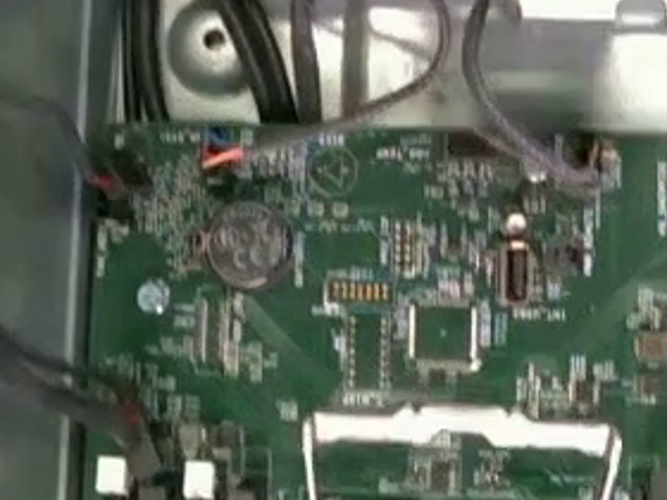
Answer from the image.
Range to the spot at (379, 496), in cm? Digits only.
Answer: 23
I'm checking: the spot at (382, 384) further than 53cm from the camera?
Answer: no
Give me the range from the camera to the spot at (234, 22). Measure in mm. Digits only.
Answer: 246
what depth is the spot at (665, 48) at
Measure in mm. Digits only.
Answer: 240
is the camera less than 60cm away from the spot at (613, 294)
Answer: yes
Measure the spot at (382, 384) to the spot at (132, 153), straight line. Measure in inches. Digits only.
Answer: 3
